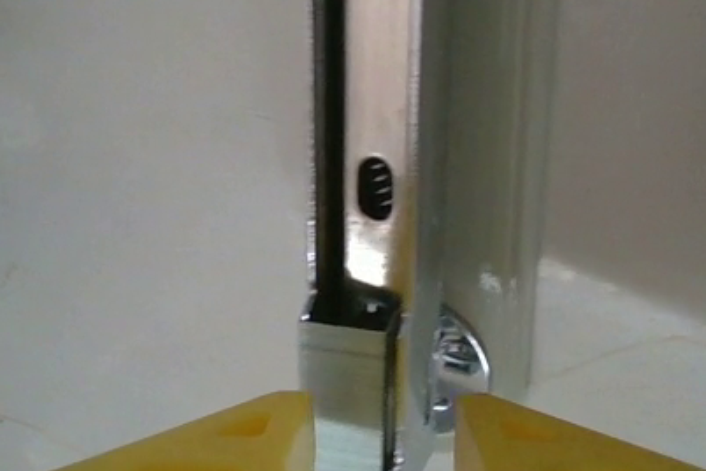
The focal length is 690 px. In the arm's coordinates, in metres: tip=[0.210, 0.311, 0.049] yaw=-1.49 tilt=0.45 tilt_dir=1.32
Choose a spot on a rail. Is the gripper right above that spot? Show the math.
Rail: at (380, 108)
Where the gripper would land: (399, 405)
Error right in the picture ≈ -0.005 m
Error up in the picture ≈ 0.042 m
Picture right, in the arm's axes = (cos(yaw), sin(yaw)) = (cos(-1.49), sin(-1.49)) = (0.081, -0.997)
Picture up, in the arm's axes = (-sin(yaw), cos(yaw)) = (0.997, 0.081)
Move = error right × picture right + error up × picture up = -0.005 × (0.081, -0.997) + 0.042 × (0.997, 0.081) = (0.041, 0.008) m
Target = tip + move = (0.210, 0.311) + (0.041, 0.008) = (0.251, 0.319) m
Length of the move = √(0.041² + 0.008²) = 0.042 m
Lined up (within 0.02 m)? 0.042 ≥ 0.02, so no
